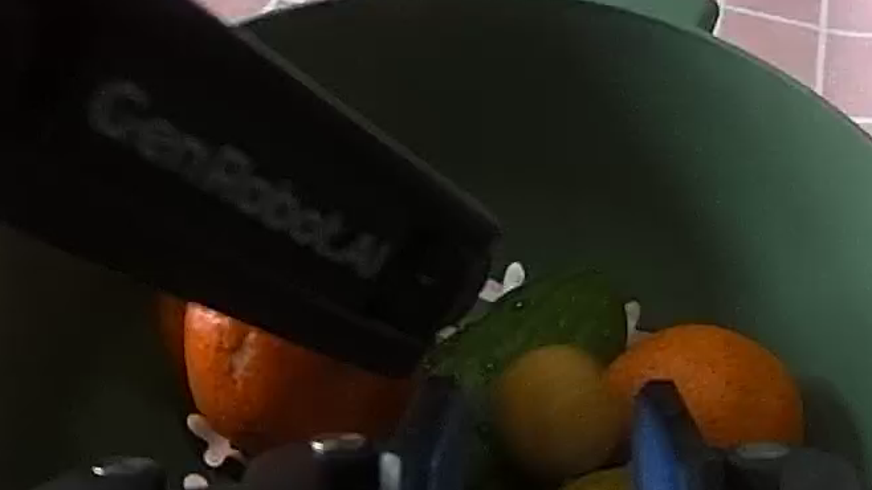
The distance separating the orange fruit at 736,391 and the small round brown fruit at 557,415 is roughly 36 millimeters.
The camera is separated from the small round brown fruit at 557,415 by 183 millimeters.
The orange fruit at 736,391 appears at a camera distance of 190 millimeters.
